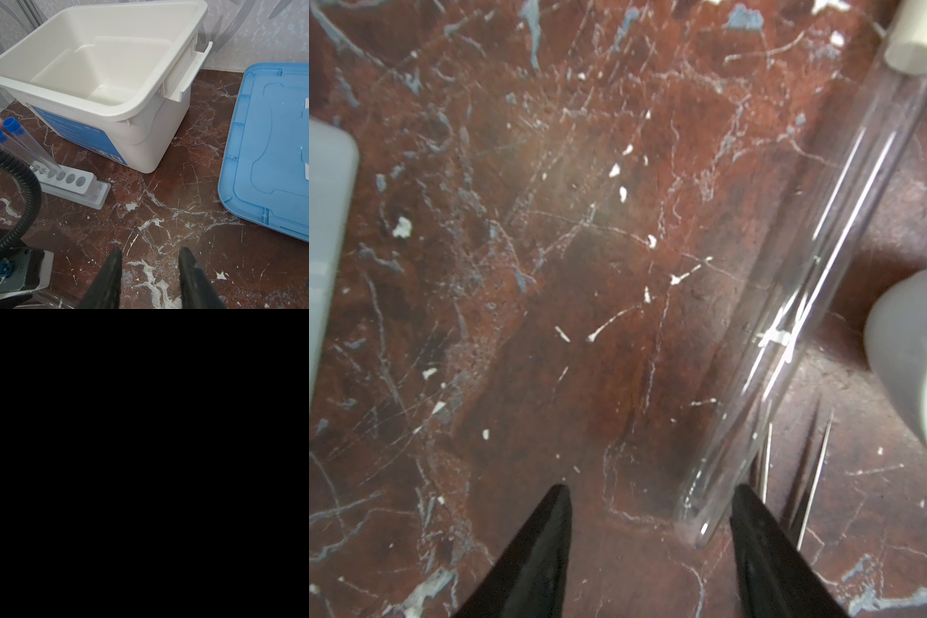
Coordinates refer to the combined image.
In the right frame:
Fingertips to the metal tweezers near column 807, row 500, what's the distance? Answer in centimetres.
My estimate: 5.6 cm.
